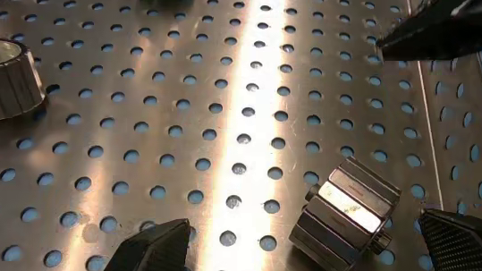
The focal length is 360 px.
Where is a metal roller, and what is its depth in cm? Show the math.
Pixel: (12, 85)
Opposite edges: (14, 42), (14, 115)
Size in the image = 115 − 42 = 73 px
Real size ≈ 2.8 cm
Distance = focal length × real size ÷ size in the image = 360 × 2.8 ÷ 73 = 13.8 cm
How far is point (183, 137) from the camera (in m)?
0.136
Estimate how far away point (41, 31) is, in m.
0.161
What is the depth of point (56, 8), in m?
0.169
